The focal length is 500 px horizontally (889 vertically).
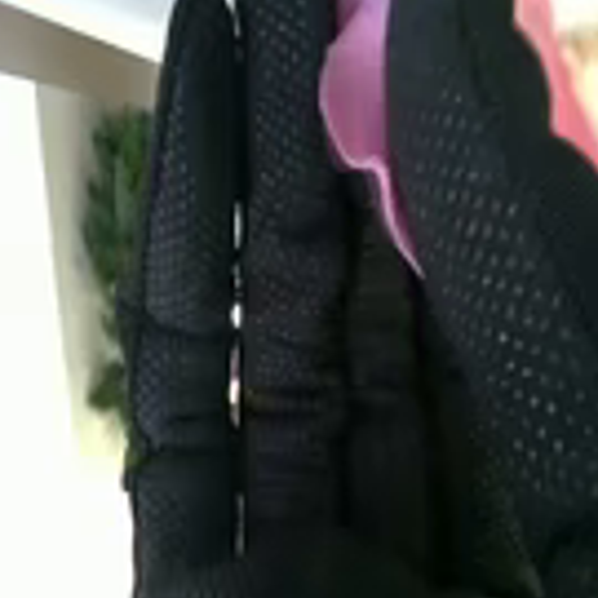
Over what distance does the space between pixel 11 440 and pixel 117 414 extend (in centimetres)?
78.3

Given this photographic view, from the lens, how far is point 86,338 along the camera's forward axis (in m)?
3.343

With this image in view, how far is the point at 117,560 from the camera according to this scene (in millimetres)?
3363

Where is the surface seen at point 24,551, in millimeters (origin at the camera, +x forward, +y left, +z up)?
(3504, 1862, -969)

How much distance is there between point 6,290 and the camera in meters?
3.414

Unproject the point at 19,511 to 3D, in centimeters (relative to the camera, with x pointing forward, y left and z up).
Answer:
(349.6, 188.4, -81.3)

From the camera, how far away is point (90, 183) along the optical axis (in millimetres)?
3306

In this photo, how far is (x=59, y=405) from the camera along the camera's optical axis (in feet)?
11.126

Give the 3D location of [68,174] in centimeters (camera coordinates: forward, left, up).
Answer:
(331.1, 147.0, 44.7)

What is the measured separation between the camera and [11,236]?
11.083 feet

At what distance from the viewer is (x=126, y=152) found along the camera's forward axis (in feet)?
10.730

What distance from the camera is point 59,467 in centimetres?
341.6

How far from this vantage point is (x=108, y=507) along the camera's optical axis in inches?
132.37
